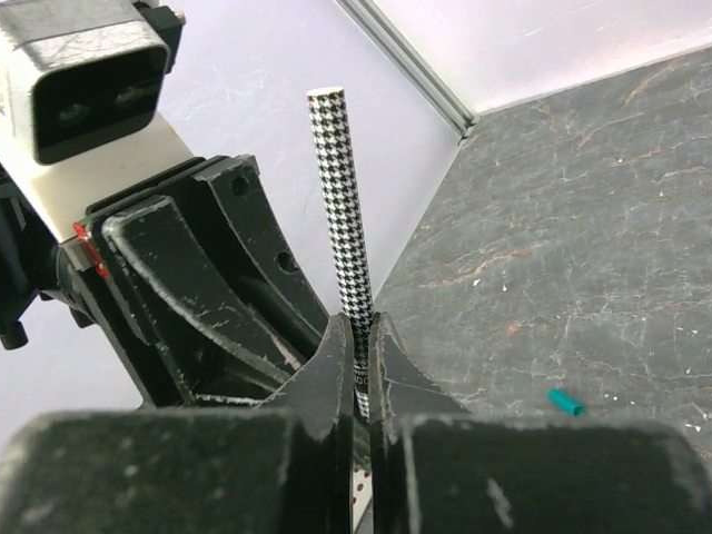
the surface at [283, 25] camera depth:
28.2 in
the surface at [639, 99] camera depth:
21.5 in
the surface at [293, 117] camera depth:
28.8 in
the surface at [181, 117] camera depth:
25.7 in
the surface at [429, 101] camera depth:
33.6 in
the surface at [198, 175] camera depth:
6.8 in
